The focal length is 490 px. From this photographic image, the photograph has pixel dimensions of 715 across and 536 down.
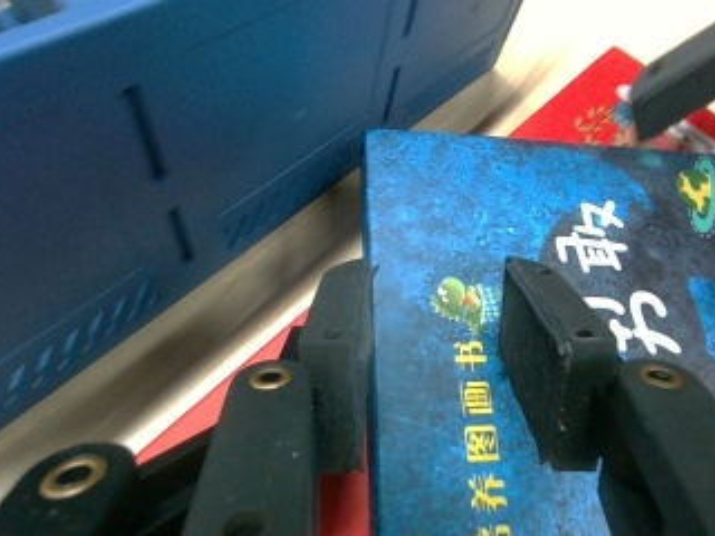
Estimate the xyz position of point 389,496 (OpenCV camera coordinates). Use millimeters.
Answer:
(6, 38, 81)

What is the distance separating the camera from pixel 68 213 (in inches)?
3.77

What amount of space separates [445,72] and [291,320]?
111 mm

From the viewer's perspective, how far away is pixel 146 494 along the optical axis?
0.206 ft

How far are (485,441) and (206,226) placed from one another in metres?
0.090

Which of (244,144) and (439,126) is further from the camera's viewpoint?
(439,126)

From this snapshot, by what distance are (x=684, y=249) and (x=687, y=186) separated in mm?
33

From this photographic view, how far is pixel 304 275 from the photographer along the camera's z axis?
6.30 inches

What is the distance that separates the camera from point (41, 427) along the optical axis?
130 millimetres

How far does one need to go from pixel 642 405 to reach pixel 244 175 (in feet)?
0.349

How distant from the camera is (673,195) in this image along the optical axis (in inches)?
5.23

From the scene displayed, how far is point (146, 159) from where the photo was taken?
10.0 centimetres

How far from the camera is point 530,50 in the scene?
235 mm

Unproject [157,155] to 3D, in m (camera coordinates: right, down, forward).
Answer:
(-0.041, -0.023, 0.102)

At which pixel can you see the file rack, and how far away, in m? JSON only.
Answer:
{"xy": [139, 144], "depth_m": 0.096}

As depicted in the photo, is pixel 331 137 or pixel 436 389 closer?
pixel 436 389

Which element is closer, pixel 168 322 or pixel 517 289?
pixel 517 289

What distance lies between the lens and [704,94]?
0.442 ft
